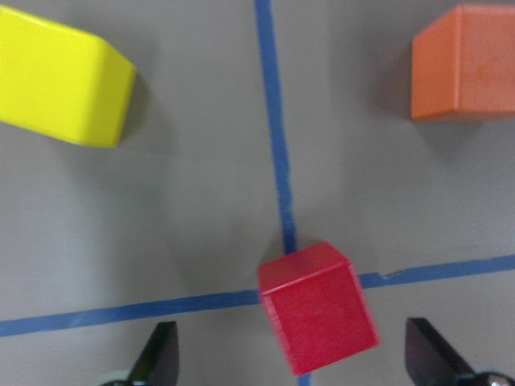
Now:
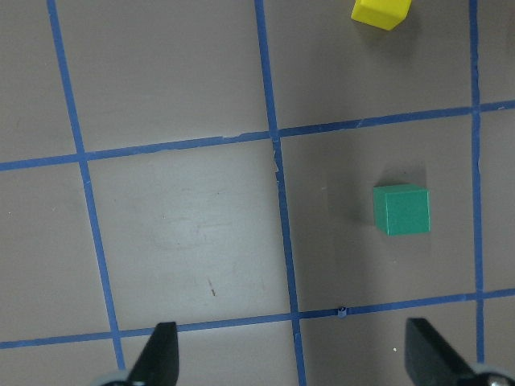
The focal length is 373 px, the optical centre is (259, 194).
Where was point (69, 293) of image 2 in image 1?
out of view
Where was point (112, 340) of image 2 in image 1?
out of view
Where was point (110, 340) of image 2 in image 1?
out of view
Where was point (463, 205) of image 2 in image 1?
out of view
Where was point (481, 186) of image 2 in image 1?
out of view
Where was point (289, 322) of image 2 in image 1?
out of view
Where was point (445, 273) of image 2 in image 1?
out of view
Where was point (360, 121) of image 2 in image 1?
[142, 307]
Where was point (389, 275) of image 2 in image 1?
out of view
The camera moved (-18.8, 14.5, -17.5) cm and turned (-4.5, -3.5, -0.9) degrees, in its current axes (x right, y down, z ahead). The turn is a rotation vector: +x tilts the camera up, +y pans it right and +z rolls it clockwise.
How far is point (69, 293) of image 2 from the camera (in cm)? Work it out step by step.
Match in image 1: out of view, so can't triangulate
Estimated depth: about 49.0 cm
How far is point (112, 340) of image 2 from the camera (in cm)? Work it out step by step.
Match in image 1: out of view, so can't triangulate
Estimated depth: about 50.0 cm
